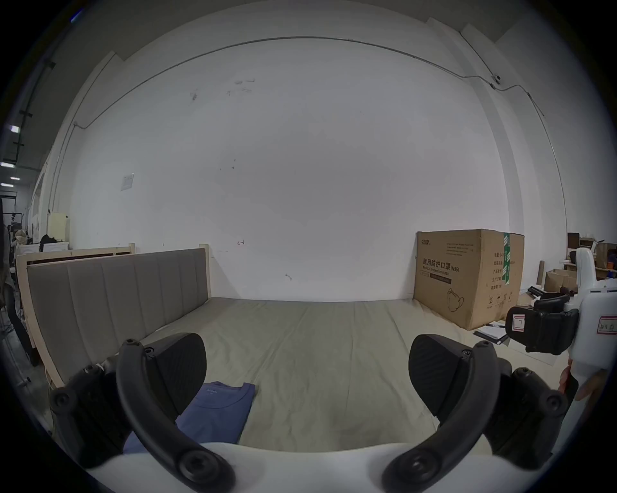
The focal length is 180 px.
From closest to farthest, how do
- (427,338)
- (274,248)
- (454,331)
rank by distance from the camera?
1. (427,338)
2. (454,331)
3. (274,248)

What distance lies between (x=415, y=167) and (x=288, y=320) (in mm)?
1393

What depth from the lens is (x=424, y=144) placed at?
3.831ft

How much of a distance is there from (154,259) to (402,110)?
2.048 metres

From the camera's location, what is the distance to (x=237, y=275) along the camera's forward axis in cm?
121.0

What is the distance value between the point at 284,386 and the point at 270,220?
990mm

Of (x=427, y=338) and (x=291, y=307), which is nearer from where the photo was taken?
(x=427, y=338)

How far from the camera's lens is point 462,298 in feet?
2.273

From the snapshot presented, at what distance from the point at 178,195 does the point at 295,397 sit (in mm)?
1530

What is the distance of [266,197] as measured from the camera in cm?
119.6

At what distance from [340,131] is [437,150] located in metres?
0.861

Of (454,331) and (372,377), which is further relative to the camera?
(454,331)

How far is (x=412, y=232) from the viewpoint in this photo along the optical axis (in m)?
1.201

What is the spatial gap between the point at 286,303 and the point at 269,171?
2.975ft

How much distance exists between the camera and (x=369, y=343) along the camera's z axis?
64.8cm

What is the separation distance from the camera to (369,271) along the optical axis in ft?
3.974

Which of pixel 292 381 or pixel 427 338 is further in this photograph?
pixel 292 381

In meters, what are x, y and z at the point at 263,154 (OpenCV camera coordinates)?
(-0.324, -0.673, 1.186)

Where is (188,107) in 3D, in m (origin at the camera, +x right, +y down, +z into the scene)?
(-1.177, -1.365, 1.170)

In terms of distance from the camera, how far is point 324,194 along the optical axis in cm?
119.6

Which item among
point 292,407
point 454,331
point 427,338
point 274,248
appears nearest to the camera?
point 427,338

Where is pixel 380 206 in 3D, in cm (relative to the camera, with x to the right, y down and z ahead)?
(50.5, -28.6, 119.8)

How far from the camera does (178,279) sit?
0.825 metres
